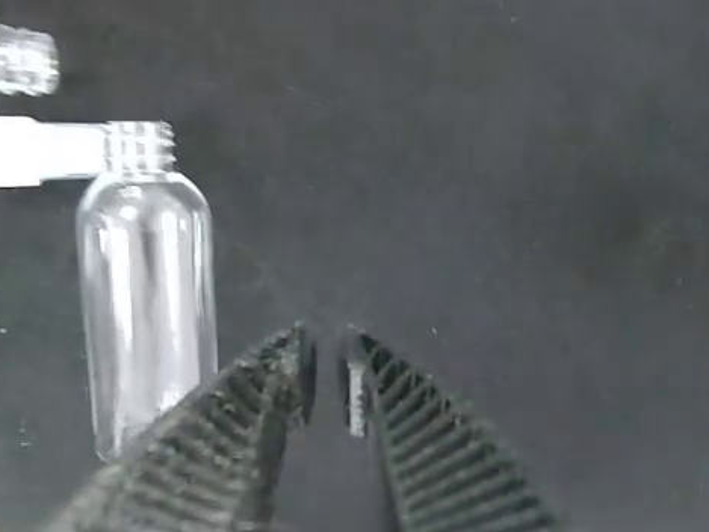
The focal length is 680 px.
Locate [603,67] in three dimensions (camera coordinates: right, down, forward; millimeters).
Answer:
(94, -75, 255)

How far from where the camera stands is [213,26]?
0.236 m

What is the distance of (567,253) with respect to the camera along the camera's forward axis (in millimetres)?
268

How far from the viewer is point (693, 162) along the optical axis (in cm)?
26.7

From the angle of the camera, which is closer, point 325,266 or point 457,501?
point 457,501

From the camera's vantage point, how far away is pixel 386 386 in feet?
0.389

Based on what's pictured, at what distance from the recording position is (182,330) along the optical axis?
223 millimetres

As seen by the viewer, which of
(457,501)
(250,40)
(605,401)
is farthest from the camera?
(605,401)

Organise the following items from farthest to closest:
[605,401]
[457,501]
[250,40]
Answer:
1. [605,401]
2. [250,40]
3. [457,501]

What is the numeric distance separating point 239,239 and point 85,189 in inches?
2.18

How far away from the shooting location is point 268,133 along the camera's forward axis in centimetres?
24.5

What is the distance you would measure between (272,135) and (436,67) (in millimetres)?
64

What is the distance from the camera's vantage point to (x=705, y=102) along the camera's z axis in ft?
0.861

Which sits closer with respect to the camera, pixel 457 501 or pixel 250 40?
pixel 457 501

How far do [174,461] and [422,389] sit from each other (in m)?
0.041

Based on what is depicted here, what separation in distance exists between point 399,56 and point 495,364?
12.5 cm

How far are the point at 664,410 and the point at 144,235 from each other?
21.8 centimetres

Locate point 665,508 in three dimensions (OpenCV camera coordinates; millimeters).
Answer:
(133, 104, 294)

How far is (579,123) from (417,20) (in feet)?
0.238

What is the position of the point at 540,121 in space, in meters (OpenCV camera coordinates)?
(0.070, -0.054, 0.256)

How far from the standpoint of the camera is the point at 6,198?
239mm

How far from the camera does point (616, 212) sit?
10.50 inches

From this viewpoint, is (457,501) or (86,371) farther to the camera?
(86,371)
